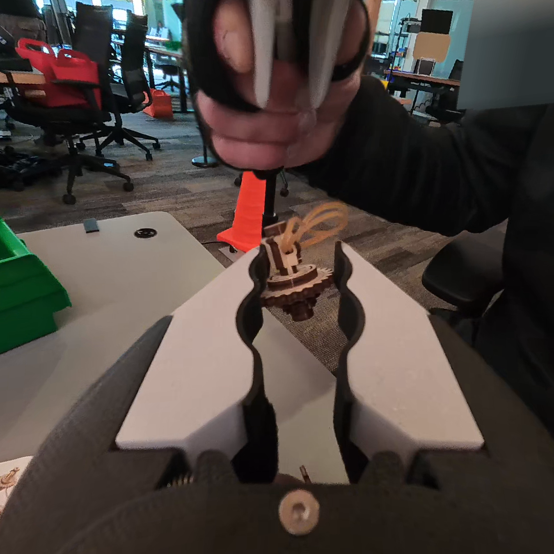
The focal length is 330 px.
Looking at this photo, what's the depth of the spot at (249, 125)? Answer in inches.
about 6.8 in
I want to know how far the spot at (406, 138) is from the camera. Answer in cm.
about 28.5 cm
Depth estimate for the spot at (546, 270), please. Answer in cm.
about 26.0 cm
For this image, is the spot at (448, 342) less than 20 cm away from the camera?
yes
